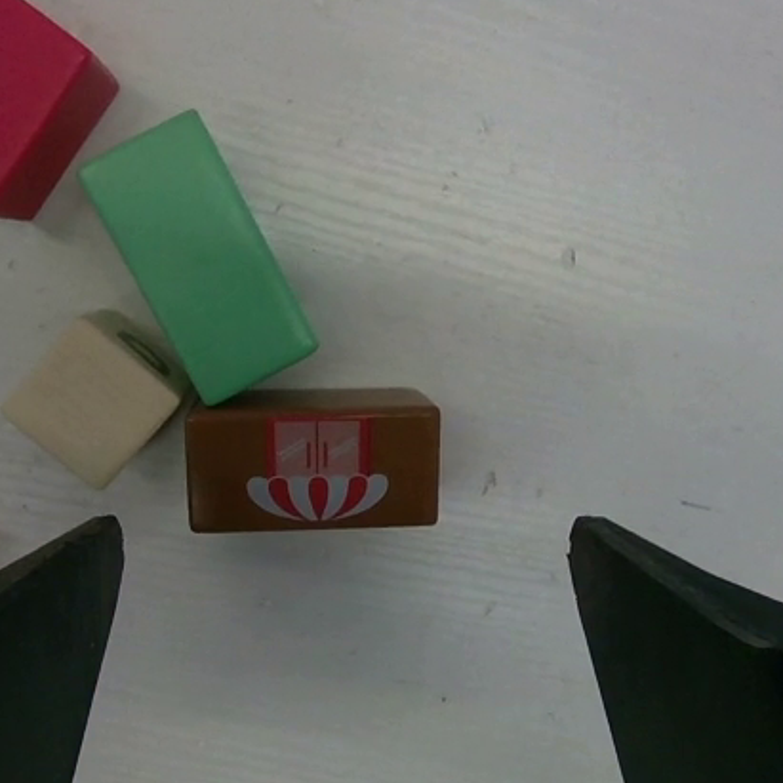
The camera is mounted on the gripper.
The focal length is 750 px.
- Which side of the green block near 162,189 is the midpoint between the green block near 162,189 and the brown wooden brick near 281,460, left or right?
(1) right (2) left
- 1
- If this picture were rotated 180 degrees, would the brown wooden brick near 281,460 end up to the right or left of the green block near 162,189?
(1) right (2) left
- 2
